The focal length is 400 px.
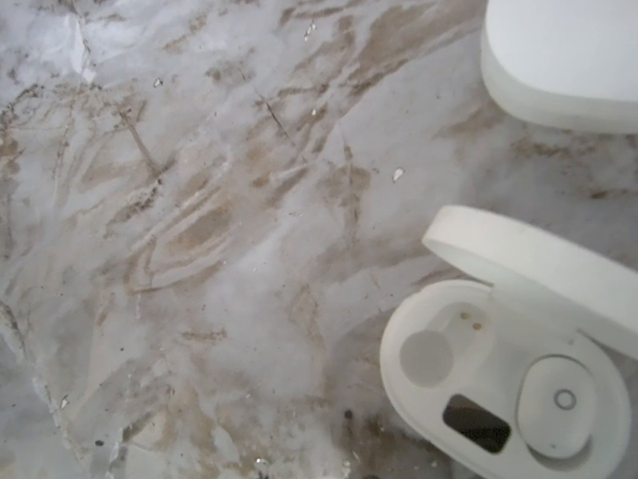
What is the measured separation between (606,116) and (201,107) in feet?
0.425

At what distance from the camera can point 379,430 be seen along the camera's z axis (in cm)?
12.1

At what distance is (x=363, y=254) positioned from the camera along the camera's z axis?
13.0cm

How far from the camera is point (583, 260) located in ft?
0.221

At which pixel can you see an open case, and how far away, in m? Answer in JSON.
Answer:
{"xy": [494, 352], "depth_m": 0.100}

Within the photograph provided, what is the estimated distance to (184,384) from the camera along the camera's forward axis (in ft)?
0.468

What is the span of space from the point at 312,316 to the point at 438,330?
0.143 feet

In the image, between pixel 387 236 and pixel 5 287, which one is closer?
pixel 387 236

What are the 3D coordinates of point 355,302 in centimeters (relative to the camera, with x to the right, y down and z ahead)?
(1.2, 1.9, 12.9)

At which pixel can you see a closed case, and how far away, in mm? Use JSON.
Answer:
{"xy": [636, 25], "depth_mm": 94}

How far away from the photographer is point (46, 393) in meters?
0.160

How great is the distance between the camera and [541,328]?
0.099 meters

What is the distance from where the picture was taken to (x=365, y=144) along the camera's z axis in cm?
13.6

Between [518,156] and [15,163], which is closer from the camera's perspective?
[518,156]

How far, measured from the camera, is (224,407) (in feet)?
0.449

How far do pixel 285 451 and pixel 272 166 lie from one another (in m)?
0.092

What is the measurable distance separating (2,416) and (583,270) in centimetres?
21.7

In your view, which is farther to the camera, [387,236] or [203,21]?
[203,21]

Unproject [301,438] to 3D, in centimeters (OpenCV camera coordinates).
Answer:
(-0.6, 6.2, 12.7)
